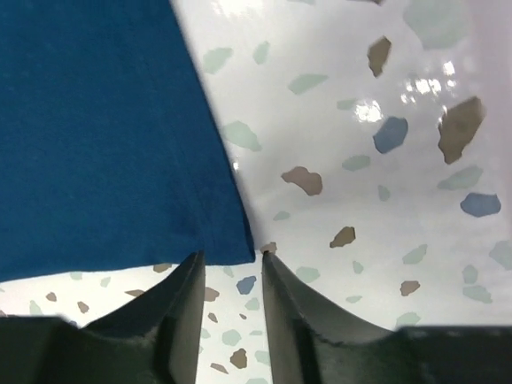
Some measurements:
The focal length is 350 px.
- Is it a move to the right to line the TCP up with the navy cloth @ (88, 164)? (Y/N)
- N
- How far must the end effector move forward until its tips are level with the navy cloth @ (88, 164)? Report lengths in millimeters. A rough figure will do. Spell it out.
- fifty-five millimetres
